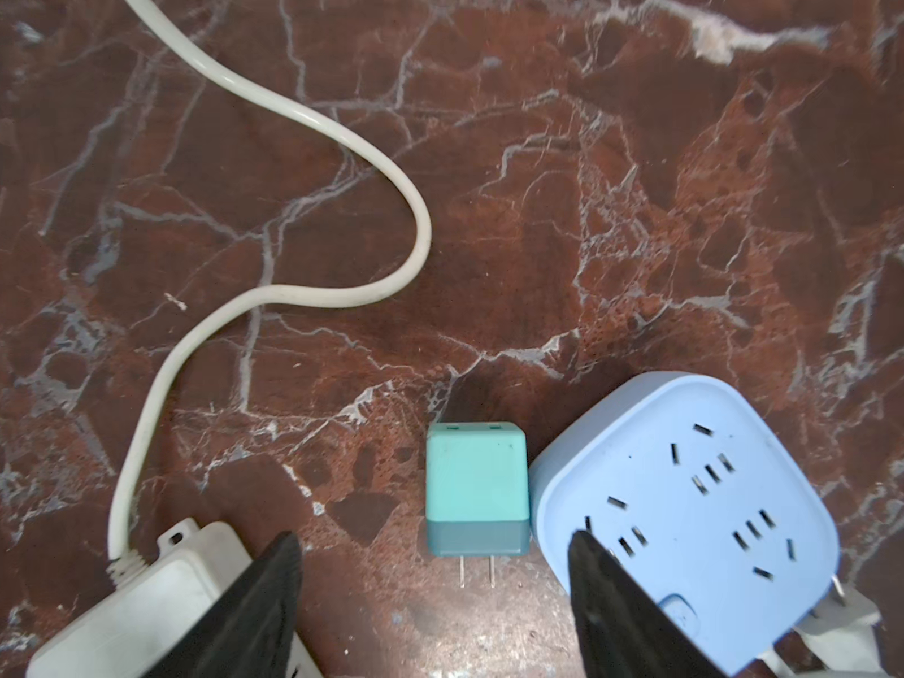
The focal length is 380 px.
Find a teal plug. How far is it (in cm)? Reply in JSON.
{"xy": [477, 487], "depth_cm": 15.0}
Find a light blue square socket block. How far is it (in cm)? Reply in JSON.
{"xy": [682, 499], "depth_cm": 14.5}
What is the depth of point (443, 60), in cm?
18.2
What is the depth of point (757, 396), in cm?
17.5
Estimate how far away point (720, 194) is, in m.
0.178
